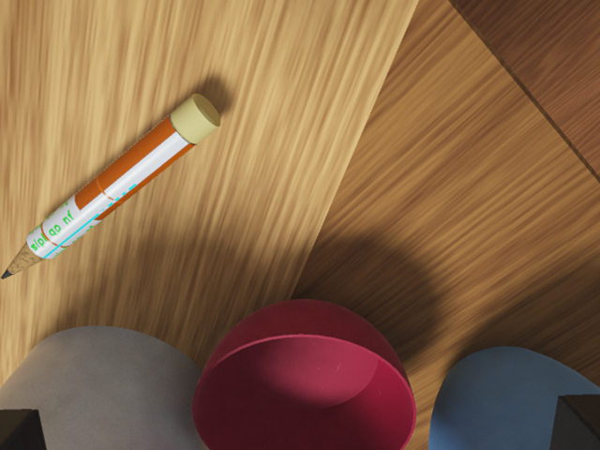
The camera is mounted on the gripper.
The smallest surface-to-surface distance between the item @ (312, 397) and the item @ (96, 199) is 74 mm.
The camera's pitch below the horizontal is 63°.
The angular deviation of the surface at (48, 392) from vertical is 0°.
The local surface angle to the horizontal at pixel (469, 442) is 87°.
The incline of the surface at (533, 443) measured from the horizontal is 89°.
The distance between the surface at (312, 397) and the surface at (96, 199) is 156 mm.
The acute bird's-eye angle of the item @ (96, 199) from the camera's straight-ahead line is 50°.
